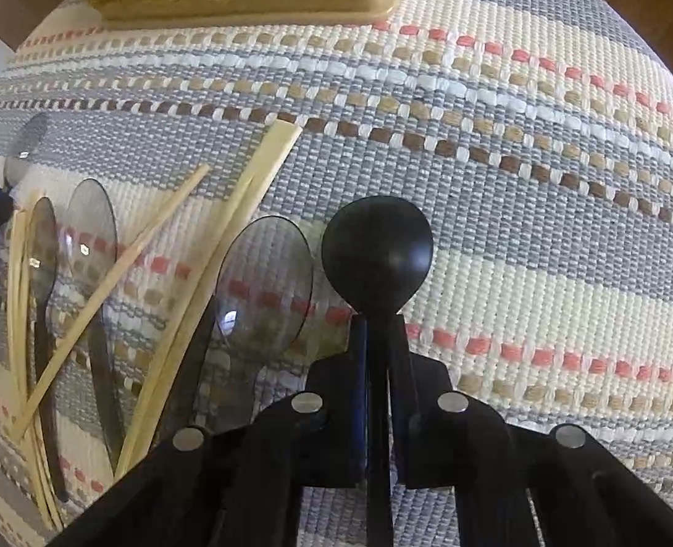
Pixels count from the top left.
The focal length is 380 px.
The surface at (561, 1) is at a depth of 0.130 m.
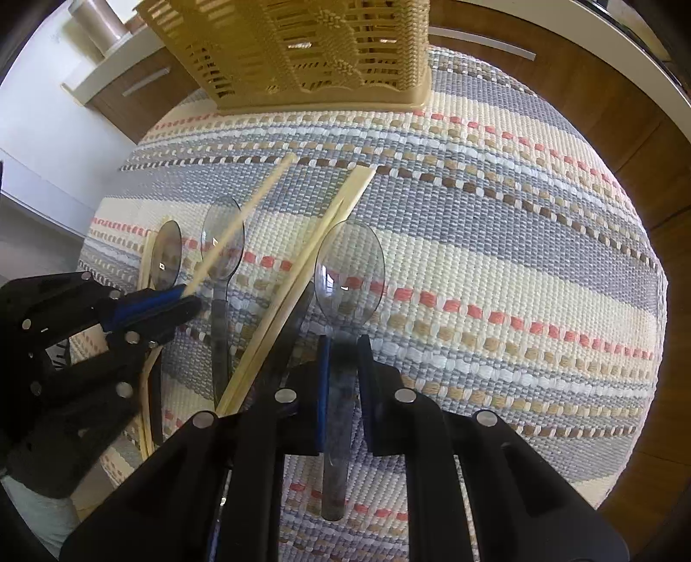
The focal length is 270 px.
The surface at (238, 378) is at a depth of 0.134 m.
